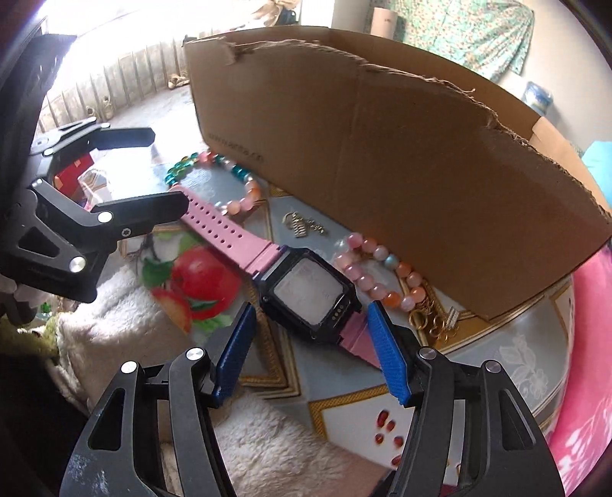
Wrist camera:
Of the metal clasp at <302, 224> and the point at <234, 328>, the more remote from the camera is the metal clasp at <302, 224>.
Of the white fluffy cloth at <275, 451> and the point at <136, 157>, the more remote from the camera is the point at <136, 157>.
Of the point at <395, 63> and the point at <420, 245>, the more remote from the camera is the point at <395, 63>.
